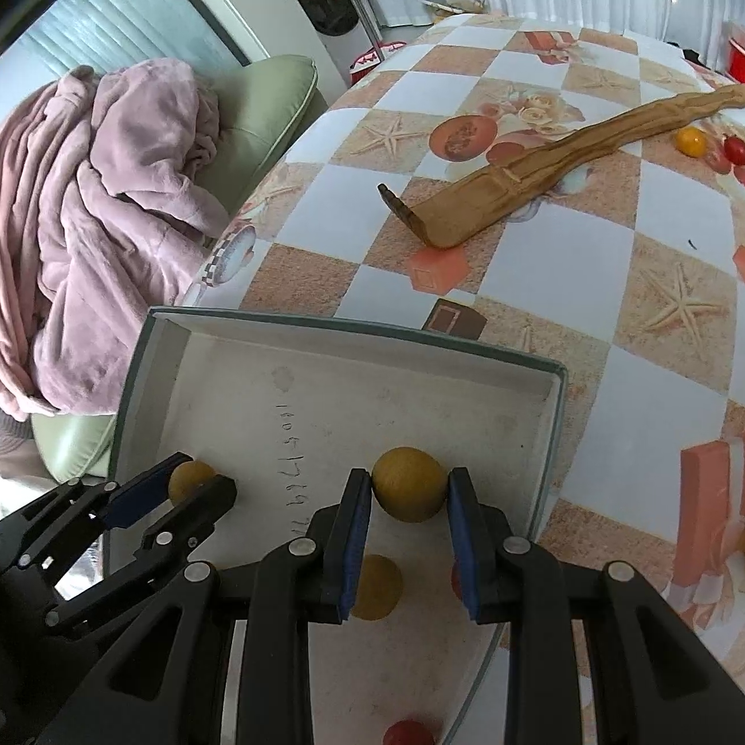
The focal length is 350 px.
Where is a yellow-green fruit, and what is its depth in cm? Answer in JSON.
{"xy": [410, 482], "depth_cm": 11.1}
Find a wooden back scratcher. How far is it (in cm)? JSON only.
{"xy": [467, 205], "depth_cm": 15.6}
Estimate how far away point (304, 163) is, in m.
0.201
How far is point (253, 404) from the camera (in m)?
0.161
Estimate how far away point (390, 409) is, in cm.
14.2
